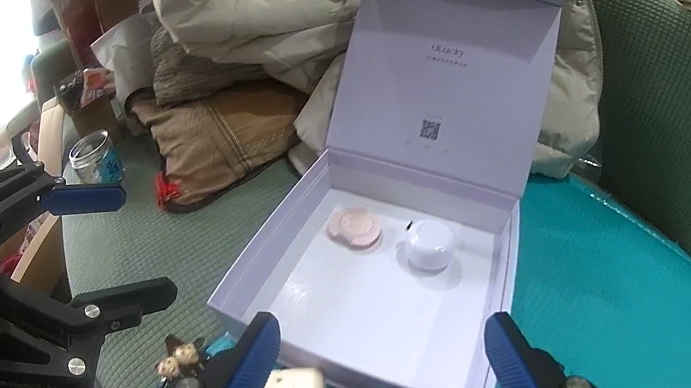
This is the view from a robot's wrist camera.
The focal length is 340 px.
Q: Relative to the white box at column 251, row 274, is the white round jar on the left or the right in the image?
A) left
B) right
A: B) right
Q: Is the pink compact too wide to fit in a gripper that opens to 9 centimeters?
A) No
B) Yes
A: A) No
Q: If the white round jar at column 428, row 251 marks the destination, how far should the pink compact at column 354, row 226 travel left/right, up/down and forward/back as the camera sees it?
A) 6.9 centimeters left; 2.2 centimeters down; 4.6 centimeters back
B) 6.9 centimeters left; 2.2 centimeters up; 4.6 centimeters back
C) 6.9 centimeters right; 2.2 centimeters up; 4.6 centimeters back
D) 6.9 centimeters right; 2.2 centimeters down; 4.6 centimeters back
A: D) 6.9 centimeters right; 2.2 centimeters down; 4.6 centimeters back
Q: Looking at this image, is the white round jar too wide for a gripper whose fingers open to 10 centimeters?
A) No
B) Yes
A: A) No
